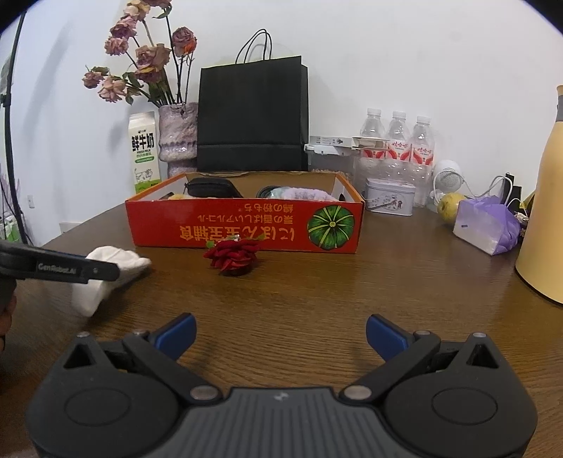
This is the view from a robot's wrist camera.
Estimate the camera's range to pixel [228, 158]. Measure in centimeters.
roughly 56.4 cm
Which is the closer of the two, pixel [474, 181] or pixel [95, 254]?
pixel [95, 254]
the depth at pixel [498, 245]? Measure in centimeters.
roughly 32.6 cm
